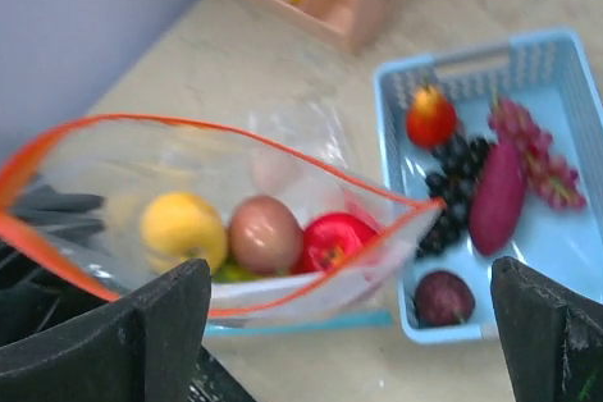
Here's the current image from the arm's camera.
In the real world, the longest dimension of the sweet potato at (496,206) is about 0.109m.
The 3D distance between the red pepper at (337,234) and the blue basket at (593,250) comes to 0.267m.
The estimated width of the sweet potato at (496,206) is 0.045m.
